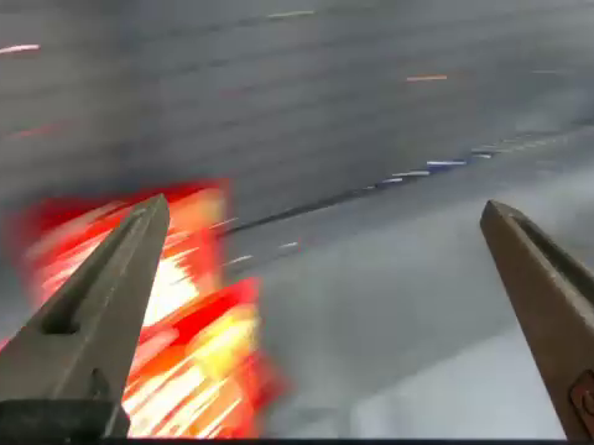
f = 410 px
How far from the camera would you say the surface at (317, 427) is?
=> 0.30 m
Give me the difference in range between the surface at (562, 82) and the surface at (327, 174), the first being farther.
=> 0.08 m
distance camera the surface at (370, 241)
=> 0.47 m
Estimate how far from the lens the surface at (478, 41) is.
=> 0.41 m
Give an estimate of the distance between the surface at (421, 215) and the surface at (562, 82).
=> 0.23 m
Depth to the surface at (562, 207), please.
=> 0.52 m
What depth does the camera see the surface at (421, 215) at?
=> 0.49 m
